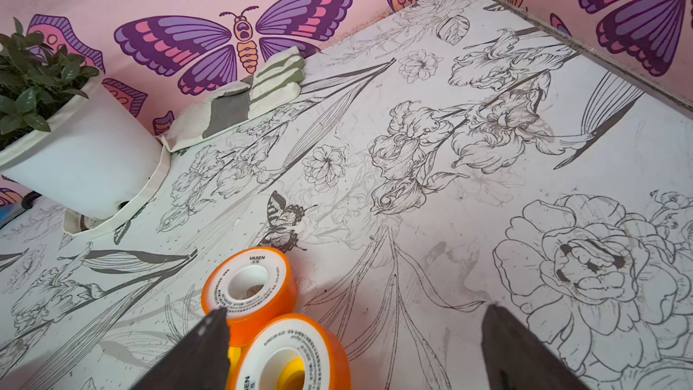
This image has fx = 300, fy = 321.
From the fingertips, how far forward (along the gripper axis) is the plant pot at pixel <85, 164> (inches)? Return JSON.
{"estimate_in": 10.3}
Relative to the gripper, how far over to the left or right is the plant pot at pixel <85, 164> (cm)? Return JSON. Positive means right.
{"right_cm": -33.3}
